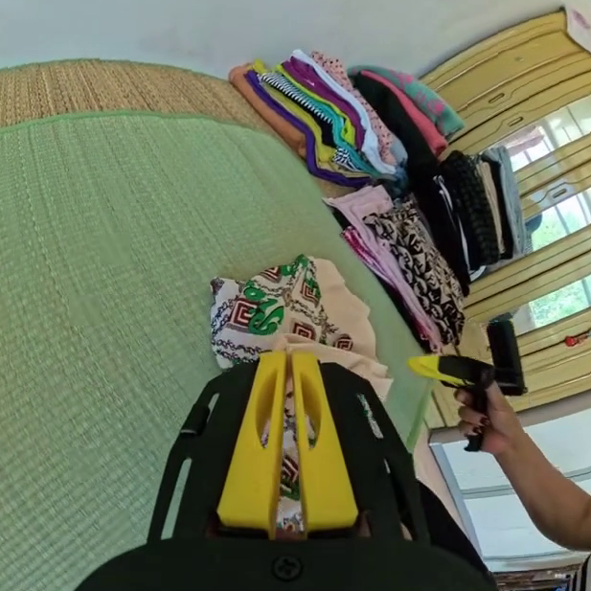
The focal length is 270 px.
Q: How much distance separates the camera from the surface at 162,191? (in mm)
A: 349
Q: Of the two, the surface at 309,263 and the surface at 98,538, which is closest to the camera?
A: surface at 98,538
Q: Which is further into the scene, the surface at 220,214 or the surface at 335,241?
A: surface at 335,241
